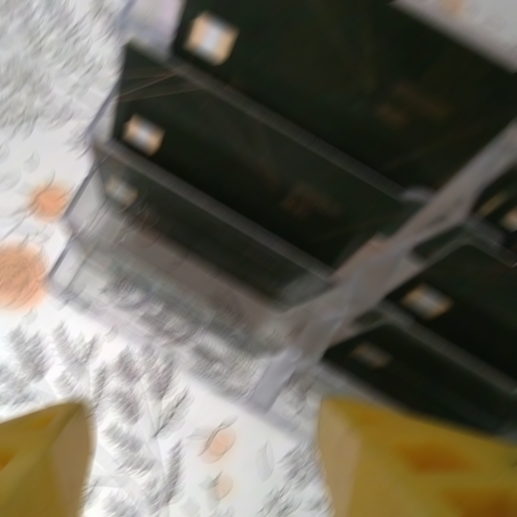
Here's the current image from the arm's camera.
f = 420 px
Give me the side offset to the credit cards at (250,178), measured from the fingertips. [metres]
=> 0.014m right
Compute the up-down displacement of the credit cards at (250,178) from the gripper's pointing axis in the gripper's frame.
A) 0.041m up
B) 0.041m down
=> A
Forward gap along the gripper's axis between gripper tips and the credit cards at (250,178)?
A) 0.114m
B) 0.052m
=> B
